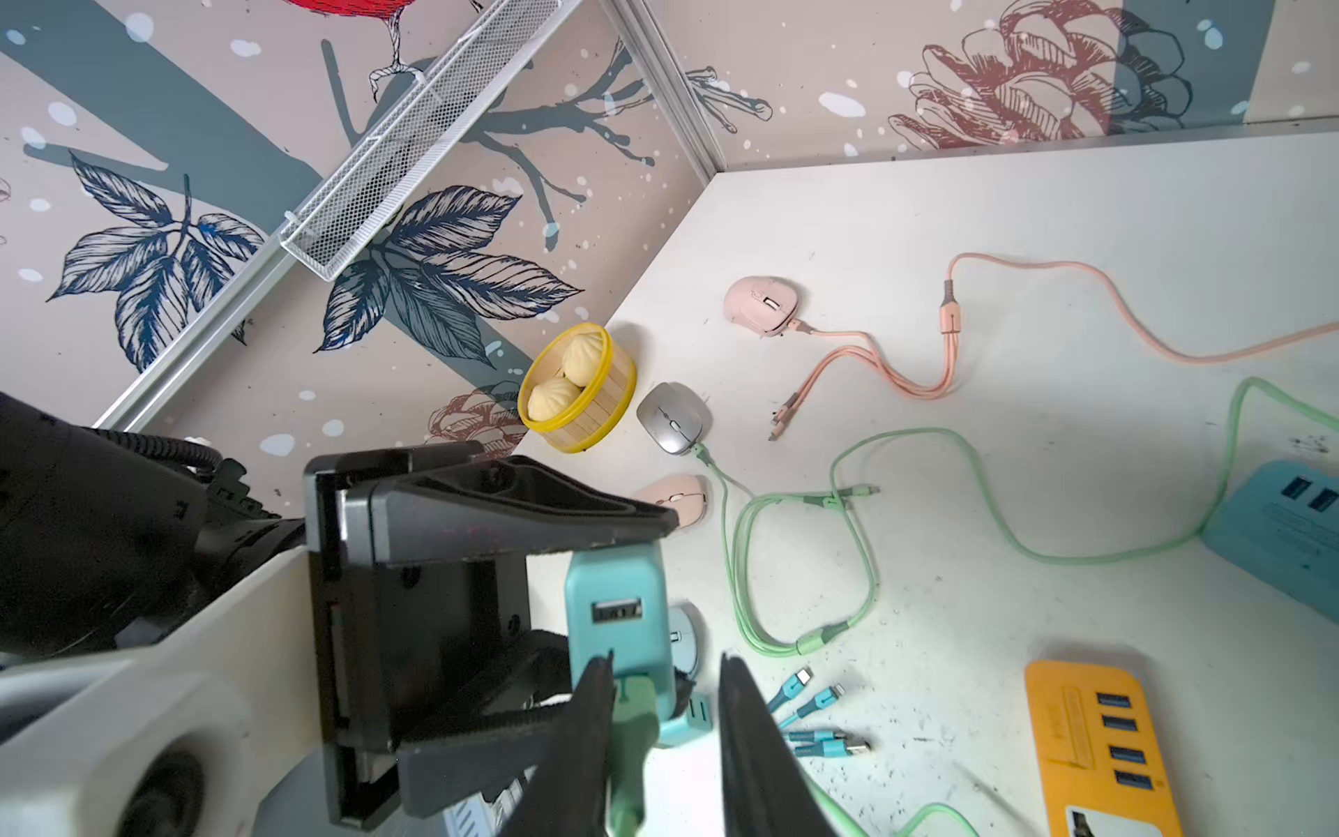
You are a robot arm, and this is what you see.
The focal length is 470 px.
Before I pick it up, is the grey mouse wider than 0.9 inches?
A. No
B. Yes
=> B
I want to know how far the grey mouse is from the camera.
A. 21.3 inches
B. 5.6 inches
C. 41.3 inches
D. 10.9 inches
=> A
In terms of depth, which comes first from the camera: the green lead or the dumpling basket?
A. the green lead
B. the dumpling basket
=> A
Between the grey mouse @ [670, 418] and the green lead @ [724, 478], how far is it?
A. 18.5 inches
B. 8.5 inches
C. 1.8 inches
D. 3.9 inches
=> D
